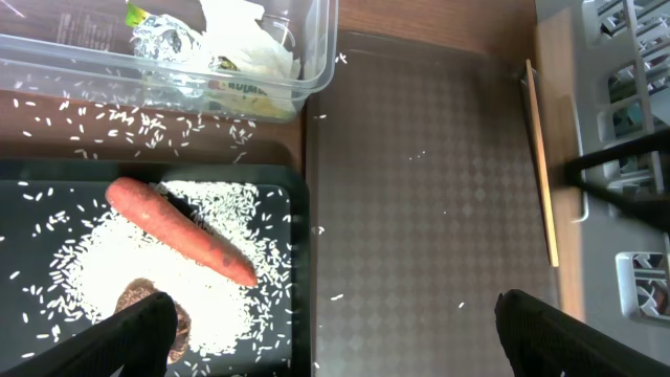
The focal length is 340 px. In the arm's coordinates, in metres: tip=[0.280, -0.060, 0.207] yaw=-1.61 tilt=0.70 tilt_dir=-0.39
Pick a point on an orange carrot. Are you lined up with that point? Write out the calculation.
Orange carrot: at (148, 209)
Where the gripper would land if lowered vertically: (267, 273)
Error right in the image: about -0.094 m
Error up in the image: about 0.047 m
Image right, in the arm's axes = (cos(yaw), sin(yaw)) = (cos(-1.61), sin(-1.61)) = (-0.039, -0.999)
Image up, in the arm's axes = (-sin(yaw), cos(yaw)) = (0.999, -0.039)
Move = error right * image right + error up * image up = -0.094 * (-0.039, -0.999) + 0.047 * (0.999, -0.039) = (0.051, 0.092) m
Target = tip + move = (0.280, -0.060) + (0.051, 0.092) = (0.331, 0.032) m
Length of the move = sqrt(0.051^2 + 0.092^2) = 0.105 m
Lined up (within 0.02 m)? 0.105 >= 0.02, so no
